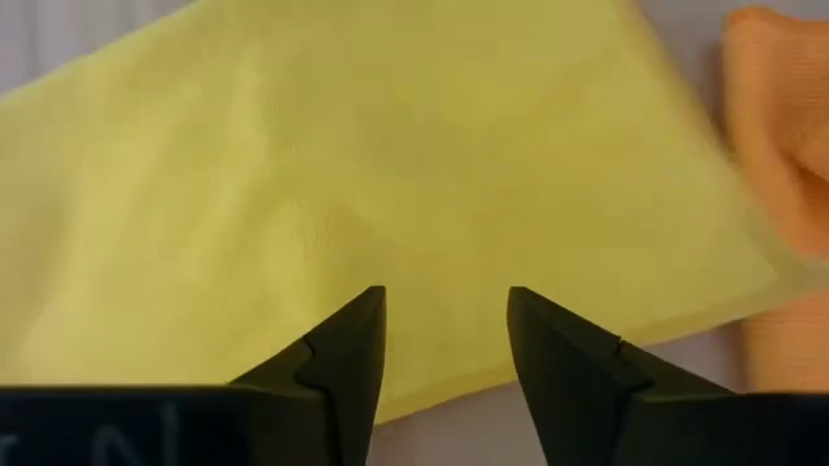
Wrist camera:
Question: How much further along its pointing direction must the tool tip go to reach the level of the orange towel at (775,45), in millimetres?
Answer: 57 mm.

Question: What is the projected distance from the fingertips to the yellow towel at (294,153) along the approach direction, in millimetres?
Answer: 80 mm.

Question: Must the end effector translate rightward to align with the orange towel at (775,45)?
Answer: Yes.

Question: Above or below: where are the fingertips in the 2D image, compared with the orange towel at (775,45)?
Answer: Below.

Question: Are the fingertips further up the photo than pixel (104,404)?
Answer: Yes.

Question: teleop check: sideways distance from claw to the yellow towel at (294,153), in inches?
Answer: 2.4 in to the left.

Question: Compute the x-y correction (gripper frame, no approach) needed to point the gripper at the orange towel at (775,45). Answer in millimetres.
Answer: 110 mm to the right / 68 mm up.

